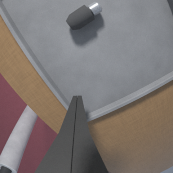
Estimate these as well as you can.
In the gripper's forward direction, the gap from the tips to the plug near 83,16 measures 0.9 cm.
